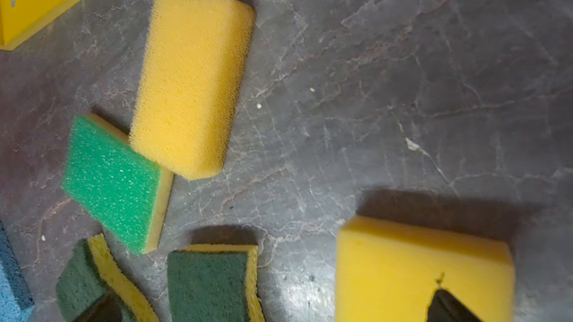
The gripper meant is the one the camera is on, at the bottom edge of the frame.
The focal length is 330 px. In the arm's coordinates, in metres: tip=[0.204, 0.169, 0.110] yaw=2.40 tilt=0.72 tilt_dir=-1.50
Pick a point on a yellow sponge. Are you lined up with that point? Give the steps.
Yellow sponge: pixel (390, 296)
Where the gripper would land if lowered straight down: (352, 244)
Error right in the picture ≈ 0.018 m
Error up in the picture ≈ -0.018 m
Picture right, in the arm's axes = (cos(yaw), sin(yaw)) = (cos(2.40), sin(2.40)) = (-0.737, 0.675)
Picture up, in the arm's axes = (-sin(yaw), cos(yaw)) = (-0.675, -0.737)
Move = error right × picture right + error up × picture up = 0.018 × (-0.737, 0.675) + (-0.018) × (-0.675, -0.737) = (-0.001, 0.025) m
Target = tip + move = (0.204, 0.169) + (-0.001, 0.025) = (0.203, 0.194) m
Distance to move = √((-0.001)² + 0.025²) = 0.025 m
Lined up (within 0.02 m)? 0.025 ≥ 0.02, so no
